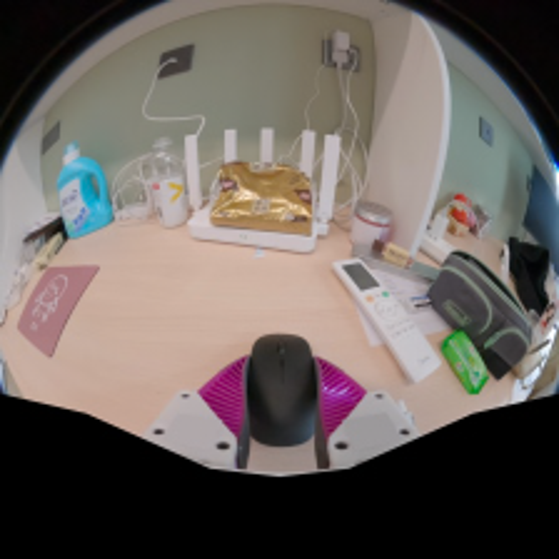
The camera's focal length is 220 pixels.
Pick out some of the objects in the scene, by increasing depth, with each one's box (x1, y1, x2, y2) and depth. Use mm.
white remote control: [332, 260, 442, 382], 196 mm
white paper: [357, 270, 449, 347], 243 mm
gold foil bag: [210, 162, 312, 235], 301 mm
glass jar: [352, 200, 392, 250], 321 mm
clear plastic bottle: [150, 137, 187, 227], 326 mm
white wifi router: [185, 127, 339, 252], 339 mm

